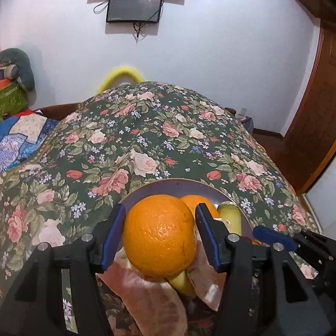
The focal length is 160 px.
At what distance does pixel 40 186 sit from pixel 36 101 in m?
1.554

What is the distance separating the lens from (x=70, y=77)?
1.023 meters

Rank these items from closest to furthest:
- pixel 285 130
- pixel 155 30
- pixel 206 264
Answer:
1. pixel 206 264
2. pixel 155 30
3. pixel 285 130

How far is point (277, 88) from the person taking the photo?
53.72 inches

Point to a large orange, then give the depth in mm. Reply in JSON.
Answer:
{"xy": [160, 232], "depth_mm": 95}

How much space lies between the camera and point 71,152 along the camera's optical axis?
309 mm

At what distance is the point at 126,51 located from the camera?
39.13 inches

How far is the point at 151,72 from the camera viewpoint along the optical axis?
1171 millimetres

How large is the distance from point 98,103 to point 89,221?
431 millimetres

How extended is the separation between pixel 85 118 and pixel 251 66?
1.582 meters

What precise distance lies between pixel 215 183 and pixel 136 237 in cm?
20.3

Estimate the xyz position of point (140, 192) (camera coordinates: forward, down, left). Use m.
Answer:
(0.211, 0.032, 0.037)

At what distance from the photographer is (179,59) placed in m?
1.113

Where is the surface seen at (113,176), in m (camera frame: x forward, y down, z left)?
(0.239, 0.014, 0.085)

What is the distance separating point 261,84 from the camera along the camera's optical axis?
52.70 inches

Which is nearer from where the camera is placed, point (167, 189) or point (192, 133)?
point (167, 189)

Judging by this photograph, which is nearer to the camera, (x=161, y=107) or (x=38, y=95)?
(x=161, y=107)

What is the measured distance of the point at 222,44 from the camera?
102.3 cm

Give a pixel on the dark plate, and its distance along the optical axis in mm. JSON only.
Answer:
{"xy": [161, 186], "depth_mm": 226}
